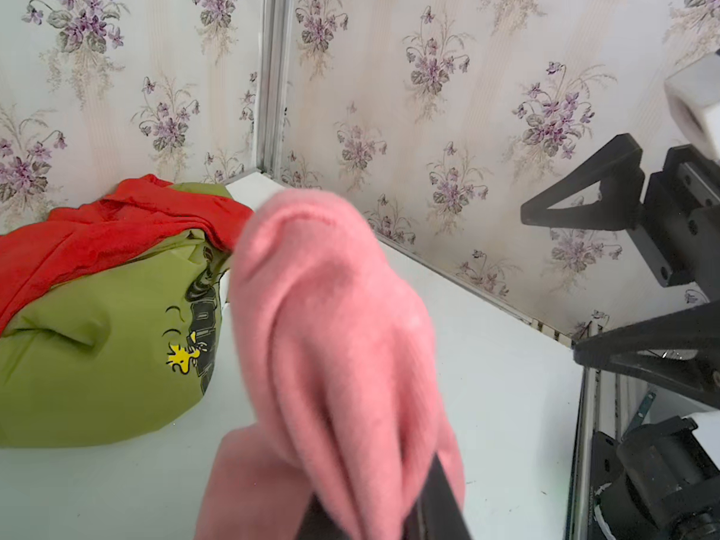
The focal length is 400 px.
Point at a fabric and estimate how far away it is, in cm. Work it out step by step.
Location: (96, 368)
Opposite edges: (72, 281), (138, 434)
Apparent size = √((138 - 72)² + (434 - 281)²) = 167 px
Real size ≈ 15.8 cm
Depth = focal length × real size / apparent size = 400 × 15.8 / 167 = 37.8 cm
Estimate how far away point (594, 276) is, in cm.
69.4
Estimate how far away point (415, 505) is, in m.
0.067
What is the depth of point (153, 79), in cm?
63.1
